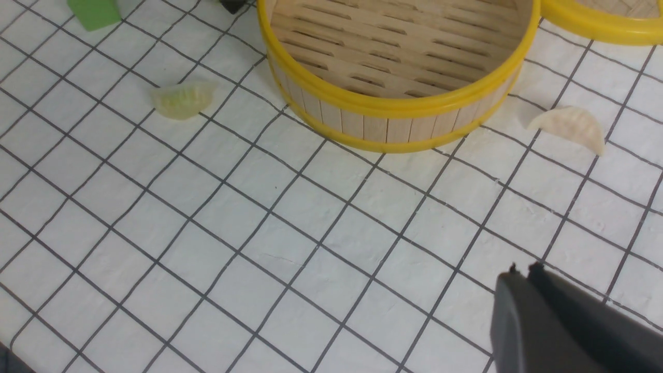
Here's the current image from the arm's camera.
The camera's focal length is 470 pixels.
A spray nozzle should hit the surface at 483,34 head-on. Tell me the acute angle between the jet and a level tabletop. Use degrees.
78 deg
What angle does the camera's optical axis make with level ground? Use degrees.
65 deg
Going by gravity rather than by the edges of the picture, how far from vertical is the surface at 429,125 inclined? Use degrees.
2 deg
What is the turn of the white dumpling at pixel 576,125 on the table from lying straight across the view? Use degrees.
28 deg
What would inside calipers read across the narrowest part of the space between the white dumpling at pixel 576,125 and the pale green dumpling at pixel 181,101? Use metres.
0.270 m
